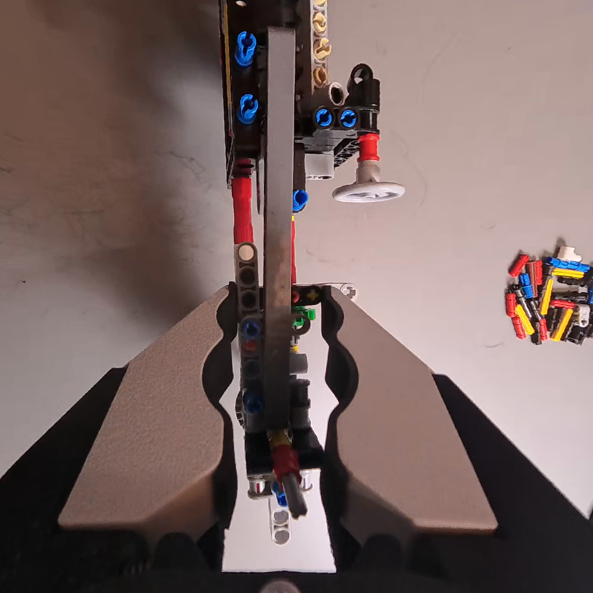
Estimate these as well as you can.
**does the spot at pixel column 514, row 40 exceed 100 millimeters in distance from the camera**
Yes

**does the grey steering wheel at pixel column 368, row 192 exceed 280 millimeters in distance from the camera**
No

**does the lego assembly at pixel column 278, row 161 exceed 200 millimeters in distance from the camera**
No

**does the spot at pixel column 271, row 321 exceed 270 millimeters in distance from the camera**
No

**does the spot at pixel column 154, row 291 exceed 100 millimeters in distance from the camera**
Yes

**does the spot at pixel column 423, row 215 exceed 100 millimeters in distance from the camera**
Yes

